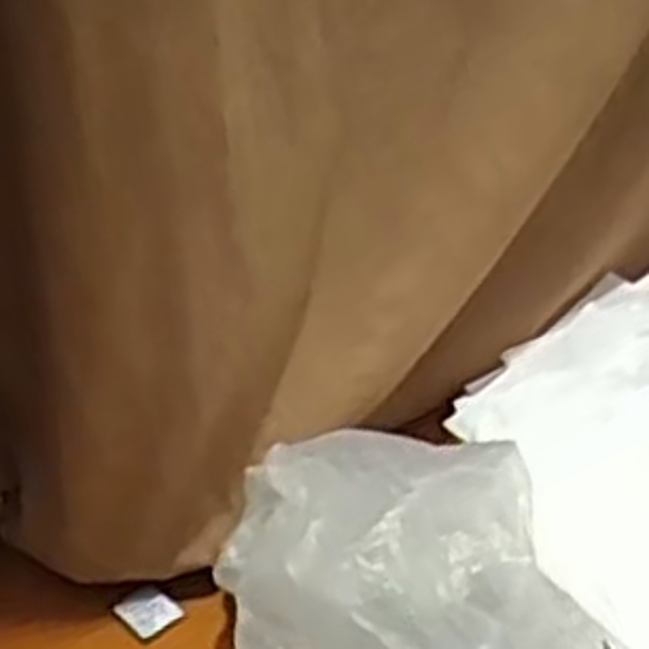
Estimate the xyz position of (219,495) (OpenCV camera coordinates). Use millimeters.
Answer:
(-60, 98, 798)

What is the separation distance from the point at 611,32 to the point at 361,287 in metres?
0.224

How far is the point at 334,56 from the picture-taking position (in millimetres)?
753

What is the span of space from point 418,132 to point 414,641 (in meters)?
0.305

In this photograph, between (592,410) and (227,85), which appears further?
(592,410)

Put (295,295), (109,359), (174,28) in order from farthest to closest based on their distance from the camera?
(295,295) → (109,359) → (174,28)

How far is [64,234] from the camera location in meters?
0.676

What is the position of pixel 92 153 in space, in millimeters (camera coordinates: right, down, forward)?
(-105, -76, 652)

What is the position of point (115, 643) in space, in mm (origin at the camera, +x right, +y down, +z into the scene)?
(-119, 180, 782)

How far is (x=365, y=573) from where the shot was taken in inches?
26.02

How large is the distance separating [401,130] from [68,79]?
0.764 feet

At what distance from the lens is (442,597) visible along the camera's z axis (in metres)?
0.662

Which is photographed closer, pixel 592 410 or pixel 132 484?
pixel 132 484

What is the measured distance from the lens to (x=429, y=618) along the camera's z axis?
0.655 meters

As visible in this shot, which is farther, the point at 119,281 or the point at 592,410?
the point at 592,410

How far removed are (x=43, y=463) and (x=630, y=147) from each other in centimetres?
43.5

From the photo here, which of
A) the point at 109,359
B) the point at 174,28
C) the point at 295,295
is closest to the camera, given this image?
the point at 174,28

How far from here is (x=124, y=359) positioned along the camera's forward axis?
718 mm

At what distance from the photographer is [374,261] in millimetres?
821

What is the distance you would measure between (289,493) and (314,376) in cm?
10.8

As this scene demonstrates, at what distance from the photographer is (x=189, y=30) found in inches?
25.51

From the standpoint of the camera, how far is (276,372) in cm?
80.3

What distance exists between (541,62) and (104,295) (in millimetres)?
314
